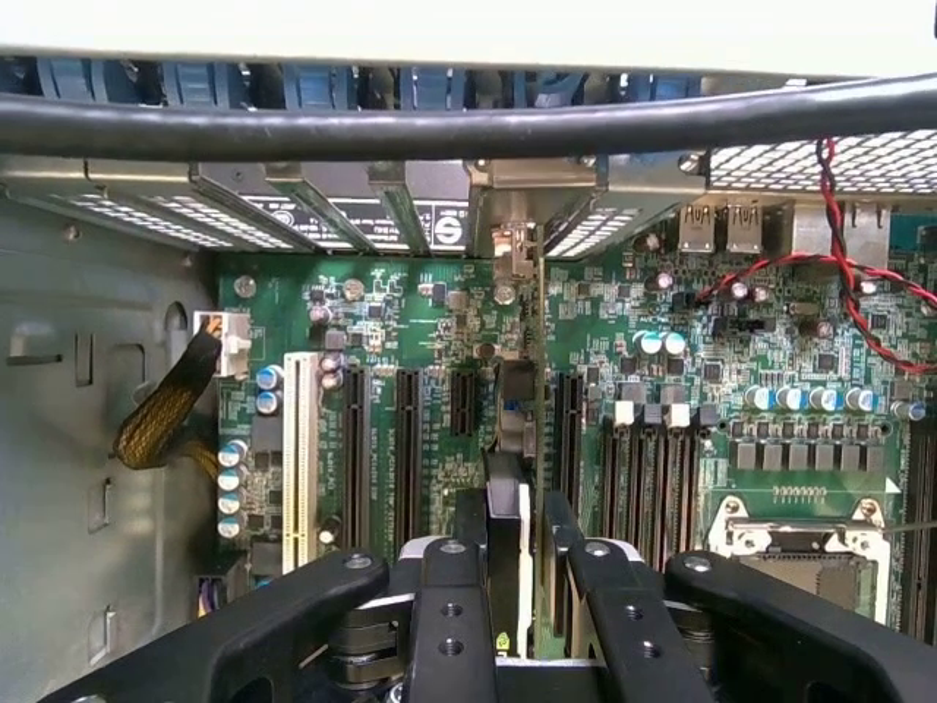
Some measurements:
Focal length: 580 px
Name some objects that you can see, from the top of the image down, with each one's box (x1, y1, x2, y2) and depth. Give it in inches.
green motherboard: [220, 248, 937, 627]; 8.3 in
white PCI slot: [283, 353, 319, 574]; 8.4 in
black PCIe slot: [341, 368, 370, 548]; 8.7 in
black PCIe slot: [394, 369, 423, 549]; 8.8 in
black RAM slot: [449, 369, 477, 436]; 8.7 in
black PCIe slot: [553, 373, 584, 520]; 8.6 in
black RAM slot: [600, 417, 627, 539]; 8.8 in
black PCIe slot: [900, 419, 937, 644]; 9.1 in
black RAM slot: [622, 426, 654, 554]; 8.9 in
black RAM slot: [634, 428, 660, 568]; 8.9 in
black RAM slot: [644, 429, 672, 571]; 8.9 in
black RAM slot: [671, 431, 698, 554]; 8.9 in

